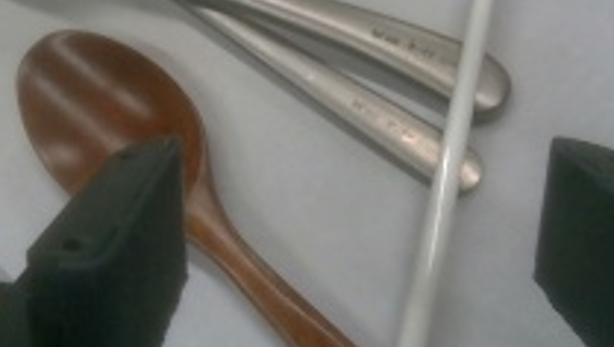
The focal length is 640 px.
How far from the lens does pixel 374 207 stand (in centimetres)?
16.4

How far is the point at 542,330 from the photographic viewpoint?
147 millimetres

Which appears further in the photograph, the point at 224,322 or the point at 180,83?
the point at 180,83

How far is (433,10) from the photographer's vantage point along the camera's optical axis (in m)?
0.181

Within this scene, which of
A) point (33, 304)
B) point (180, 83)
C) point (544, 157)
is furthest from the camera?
point (180, 83)

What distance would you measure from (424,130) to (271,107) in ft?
0.142

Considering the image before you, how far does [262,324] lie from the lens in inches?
6.28

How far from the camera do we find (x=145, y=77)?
0.174 m

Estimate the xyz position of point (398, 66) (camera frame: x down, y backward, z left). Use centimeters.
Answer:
(-2.9, -17.0, -2.4)

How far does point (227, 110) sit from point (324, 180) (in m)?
0.036

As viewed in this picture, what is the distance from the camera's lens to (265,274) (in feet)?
0.508

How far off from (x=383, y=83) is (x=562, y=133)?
0.048m

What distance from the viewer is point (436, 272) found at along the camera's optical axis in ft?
0.510

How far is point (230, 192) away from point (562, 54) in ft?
0.316

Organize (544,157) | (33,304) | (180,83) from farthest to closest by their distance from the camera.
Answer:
(180,83) → (544,157) → (33,304)

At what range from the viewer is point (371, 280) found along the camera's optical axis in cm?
15.8

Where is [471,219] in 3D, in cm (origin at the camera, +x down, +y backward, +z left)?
(1.1, -15.9, -4.1)

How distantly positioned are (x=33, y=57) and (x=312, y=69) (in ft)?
0.256

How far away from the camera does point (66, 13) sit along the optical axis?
0.673 ft

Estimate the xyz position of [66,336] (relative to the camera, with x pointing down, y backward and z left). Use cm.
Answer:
(1.7, -6.8, 2.5)

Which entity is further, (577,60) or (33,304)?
(577,60)

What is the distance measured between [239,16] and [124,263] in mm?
127
